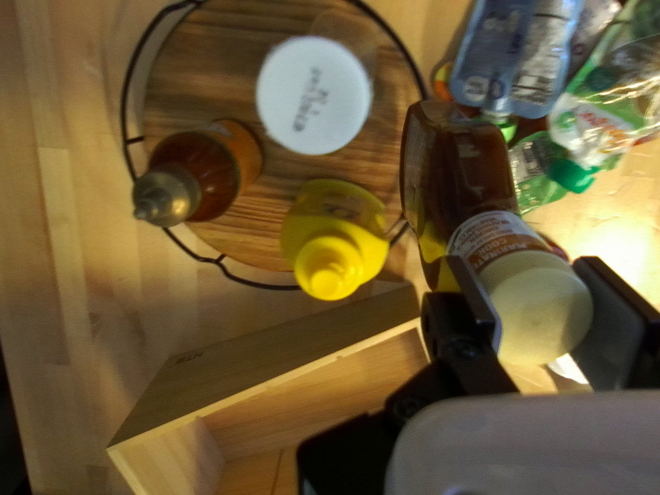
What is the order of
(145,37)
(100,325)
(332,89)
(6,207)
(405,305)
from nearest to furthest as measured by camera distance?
(332,89) → (145,37) → (405,305) → (6,207) → (100,325)

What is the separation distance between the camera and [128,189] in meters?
0.439

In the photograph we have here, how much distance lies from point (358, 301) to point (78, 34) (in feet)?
1.084

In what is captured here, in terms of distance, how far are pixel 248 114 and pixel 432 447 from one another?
1.151ft

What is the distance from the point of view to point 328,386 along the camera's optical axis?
489mm

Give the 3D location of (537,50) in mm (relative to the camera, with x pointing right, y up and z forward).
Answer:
(144, 137, 335)

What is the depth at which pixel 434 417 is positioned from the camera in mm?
79

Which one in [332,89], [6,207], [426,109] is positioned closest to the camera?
[332,89]

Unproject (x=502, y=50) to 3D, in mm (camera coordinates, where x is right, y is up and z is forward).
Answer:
(125, 143, 351)

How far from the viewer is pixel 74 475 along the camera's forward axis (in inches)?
22.40

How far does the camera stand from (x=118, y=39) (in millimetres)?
395

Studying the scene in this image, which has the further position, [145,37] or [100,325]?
[100,325]

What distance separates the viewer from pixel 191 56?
37.4 cm

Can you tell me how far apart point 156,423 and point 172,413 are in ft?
0.045

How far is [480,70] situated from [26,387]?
555 mm

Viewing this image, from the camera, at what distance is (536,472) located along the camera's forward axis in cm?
6.8

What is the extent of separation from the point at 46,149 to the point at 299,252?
294 mm

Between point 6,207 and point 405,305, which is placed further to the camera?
point 6,207

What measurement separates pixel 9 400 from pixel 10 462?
0.344ft

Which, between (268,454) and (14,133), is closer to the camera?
(14,133)

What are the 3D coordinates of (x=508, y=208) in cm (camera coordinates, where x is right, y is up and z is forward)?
(7.1, 1.5, 19.1)

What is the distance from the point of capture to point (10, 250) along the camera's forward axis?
47.0 cm

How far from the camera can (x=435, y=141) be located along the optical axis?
0.727ft
